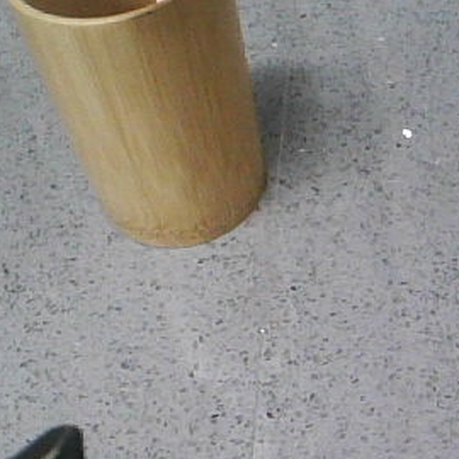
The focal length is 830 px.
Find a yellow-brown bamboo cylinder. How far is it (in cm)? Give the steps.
Pixel: (141, 67)
Edge pixels: (46, 84), (244, 43)
Span in pixels = sqrt((244 - 46)**2 + (84 - 43)**2) = 202 px
Actual span ~ 7.6 cm
Distance from the camera = focal length * actual span / span in pixels = 830 * 7.6 / 202 = 31.2 cm
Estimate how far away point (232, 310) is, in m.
0.364
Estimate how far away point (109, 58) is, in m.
0.290
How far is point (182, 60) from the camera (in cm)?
30.1
